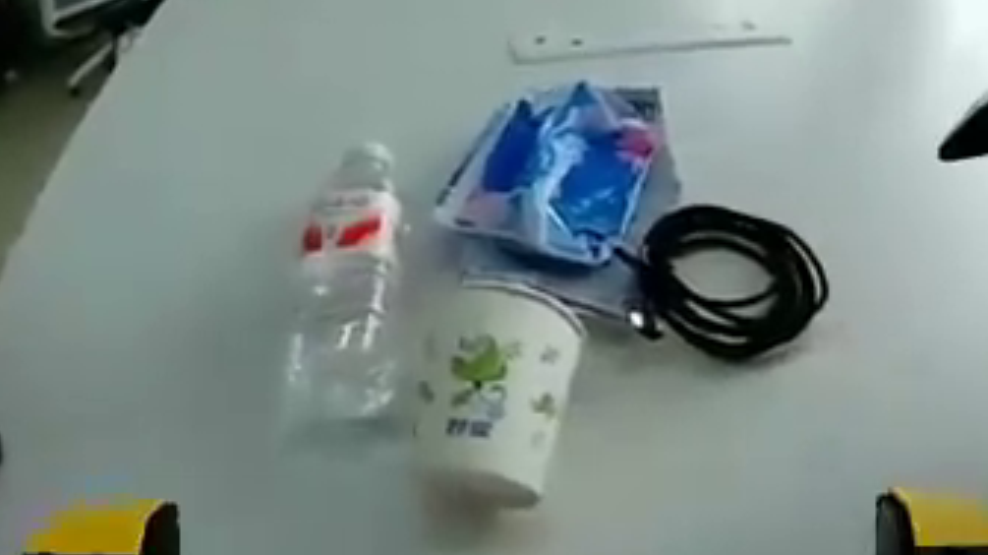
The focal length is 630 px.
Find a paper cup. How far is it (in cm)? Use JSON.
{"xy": [499, 355], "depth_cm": 24.0}
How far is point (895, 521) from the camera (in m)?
0.083
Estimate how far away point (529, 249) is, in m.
0.333
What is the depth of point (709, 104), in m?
0.489
